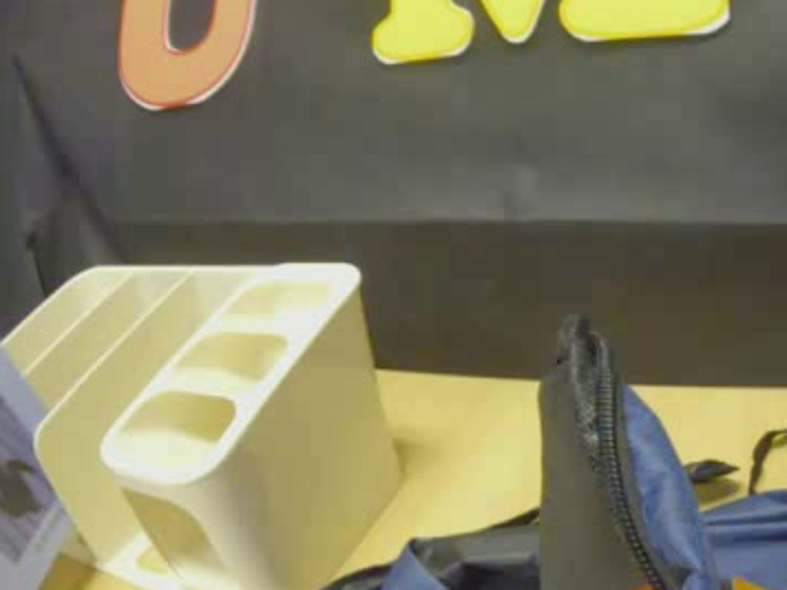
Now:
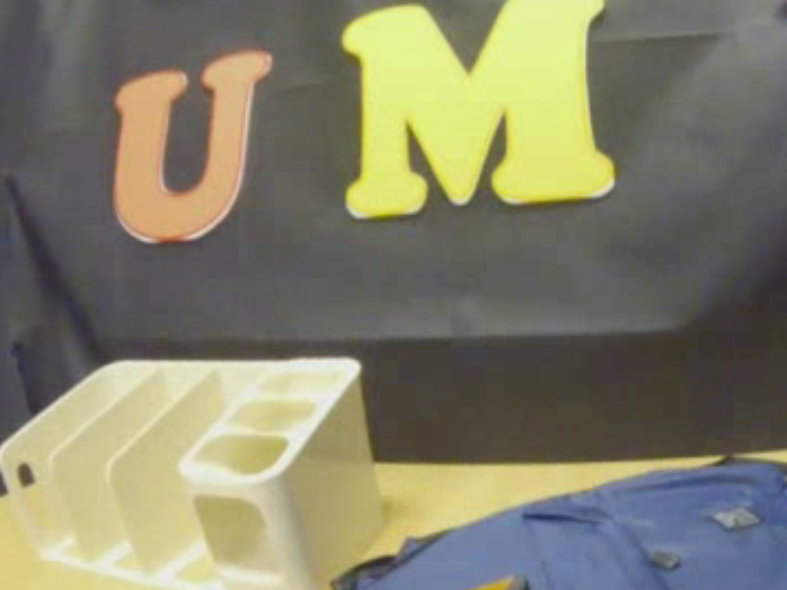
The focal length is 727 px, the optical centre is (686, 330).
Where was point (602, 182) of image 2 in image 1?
[712, 14]
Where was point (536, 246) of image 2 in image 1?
[618, 100]
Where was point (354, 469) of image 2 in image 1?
[345, 424]
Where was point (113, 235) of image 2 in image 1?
[118, 106]
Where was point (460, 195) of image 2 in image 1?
[518, 31]
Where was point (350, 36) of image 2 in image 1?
out of view
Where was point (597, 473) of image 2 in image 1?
[688, 413]
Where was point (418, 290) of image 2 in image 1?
[462, 158]
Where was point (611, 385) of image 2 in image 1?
[716, 293]
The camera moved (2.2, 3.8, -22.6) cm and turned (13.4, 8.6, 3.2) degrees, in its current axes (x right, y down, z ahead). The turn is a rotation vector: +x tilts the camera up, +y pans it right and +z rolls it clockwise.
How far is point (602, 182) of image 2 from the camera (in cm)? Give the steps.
In image 1: (712, 14)
Lens distortion: too large to triangulate
Estimated depth ≈ 81.9 cm
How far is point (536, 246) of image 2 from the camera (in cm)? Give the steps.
In image 1: (618, 100)
Lens distortion: too large to triangulate
Estimated depth ≈ 83.1 cm
